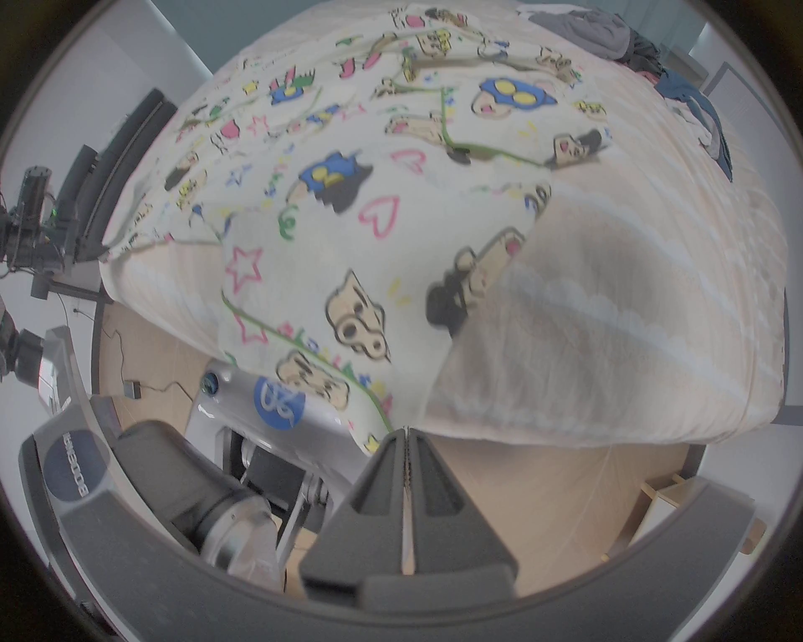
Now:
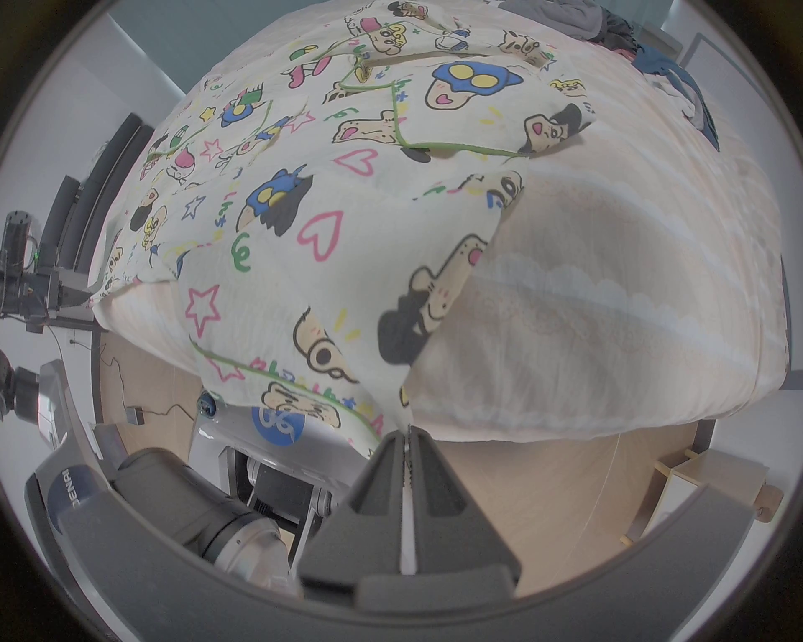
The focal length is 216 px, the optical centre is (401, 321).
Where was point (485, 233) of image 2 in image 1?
[522, 229]
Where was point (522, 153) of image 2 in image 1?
[547, 164]
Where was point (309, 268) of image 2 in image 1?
[368, 243]
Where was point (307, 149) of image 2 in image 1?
[361, 137]
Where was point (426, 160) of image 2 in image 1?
[467, 162]
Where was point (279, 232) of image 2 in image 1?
[338, 209]
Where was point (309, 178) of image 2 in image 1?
[369, 166]
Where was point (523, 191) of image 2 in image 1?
[550, 199]
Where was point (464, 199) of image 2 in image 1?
[505, 200]
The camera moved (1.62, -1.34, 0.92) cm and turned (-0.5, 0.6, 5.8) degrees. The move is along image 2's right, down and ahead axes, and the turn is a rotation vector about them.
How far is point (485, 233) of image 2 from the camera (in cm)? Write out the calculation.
Match in image 1: (522, 229)
Lens distortion: too large to triangulate
Depth by eye ≈ 8.0 cm
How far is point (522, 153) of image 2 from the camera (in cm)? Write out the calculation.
Match in image 1: (547, 164)
Lens distortion: too large to triangulate
Depth by eye ≈ 9.7 cm
